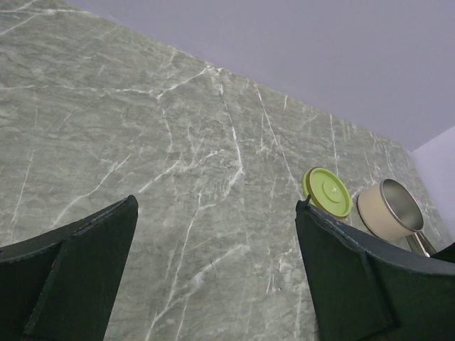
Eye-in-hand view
How far to the left or right of where the gripper is pointing is the green lid at pixel (328, 190), in cm? Answer in JSON. Use signs: + is right. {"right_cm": 19.8}
Where along the depth axis is the green lid at pixel (328, 190), counting from the camera, in cm? Answer in JSON. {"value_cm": 53.4}
